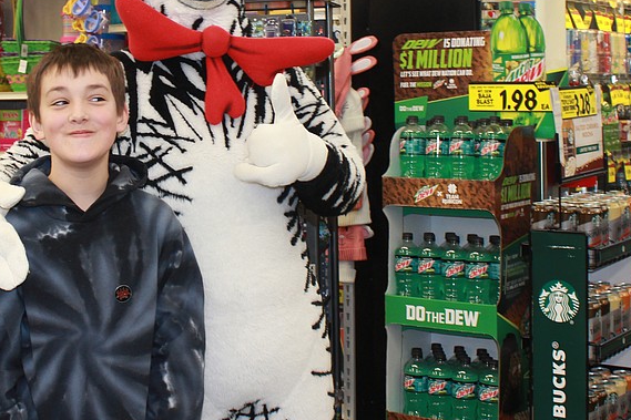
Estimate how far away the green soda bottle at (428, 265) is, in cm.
317.0
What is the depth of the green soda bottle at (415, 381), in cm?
318.6
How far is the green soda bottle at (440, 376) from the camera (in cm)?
314.5
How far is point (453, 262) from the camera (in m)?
3.12
